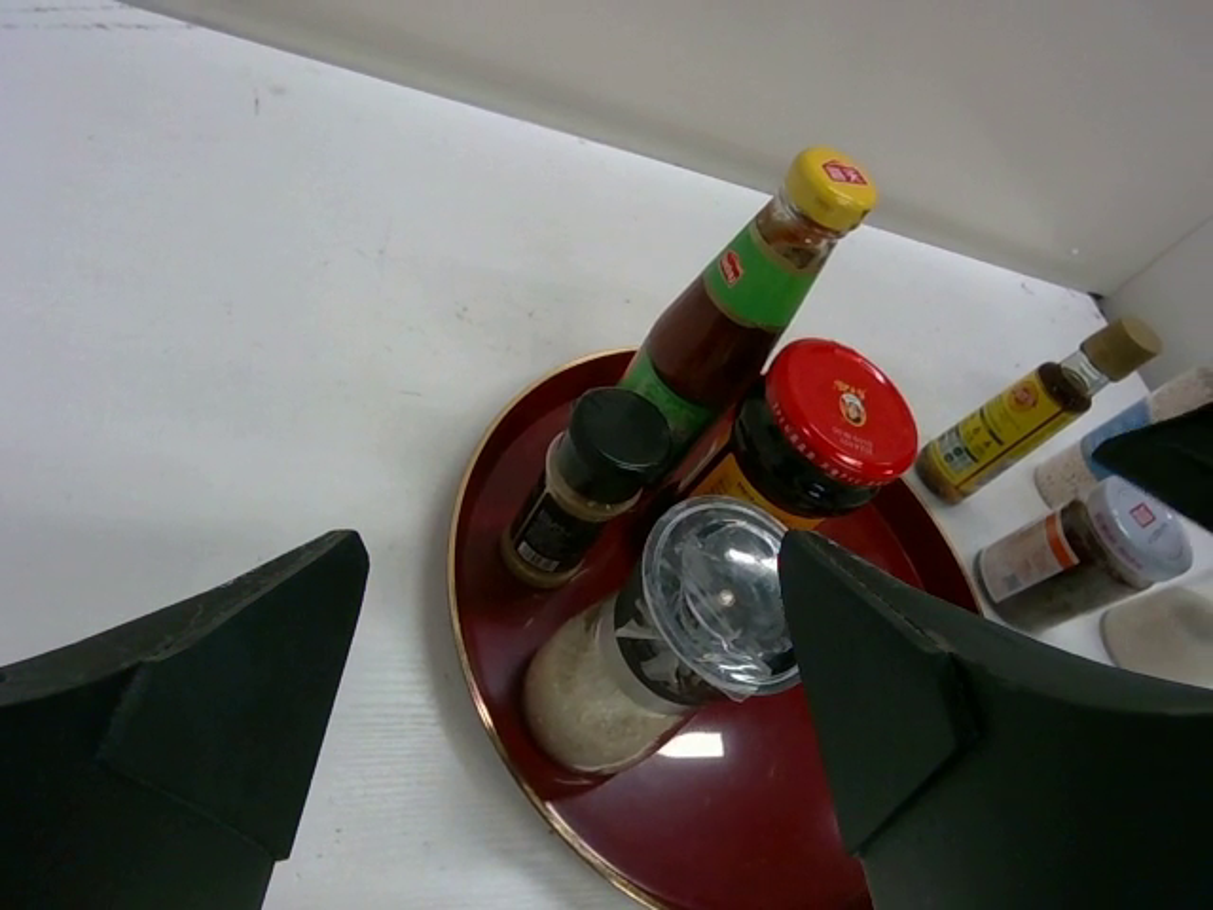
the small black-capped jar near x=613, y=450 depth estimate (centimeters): 26.5
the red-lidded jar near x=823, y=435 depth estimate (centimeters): 26.9
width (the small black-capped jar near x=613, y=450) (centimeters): 3.5
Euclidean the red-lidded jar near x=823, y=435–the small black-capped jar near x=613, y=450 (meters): 0.077
